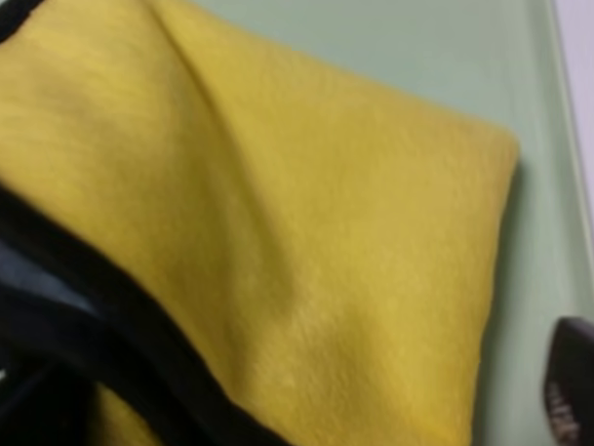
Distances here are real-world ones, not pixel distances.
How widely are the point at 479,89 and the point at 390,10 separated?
4.5 centimetres

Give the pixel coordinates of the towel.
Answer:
(301,233)

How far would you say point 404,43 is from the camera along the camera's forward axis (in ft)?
0.73

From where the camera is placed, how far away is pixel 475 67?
218mm

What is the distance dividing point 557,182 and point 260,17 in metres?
0.12

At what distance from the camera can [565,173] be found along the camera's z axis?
208 millimetres

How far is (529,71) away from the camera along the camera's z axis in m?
0.22

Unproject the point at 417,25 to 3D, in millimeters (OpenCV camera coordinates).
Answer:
(45, -74, 223)

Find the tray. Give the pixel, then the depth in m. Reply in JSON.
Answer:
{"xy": [389, 47], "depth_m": 0.222}

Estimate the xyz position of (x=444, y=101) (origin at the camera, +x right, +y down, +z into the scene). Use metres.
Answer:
(0.053, -0.044, 0.216)

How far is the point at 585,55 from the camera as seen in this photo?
21.8cm

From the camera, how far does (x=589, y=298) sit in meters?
0.20

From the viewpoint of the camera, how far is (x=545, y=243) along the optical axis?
8.01 inches

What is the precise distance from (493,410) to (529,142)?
92 mm

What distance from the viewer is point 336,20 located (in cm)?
22.6
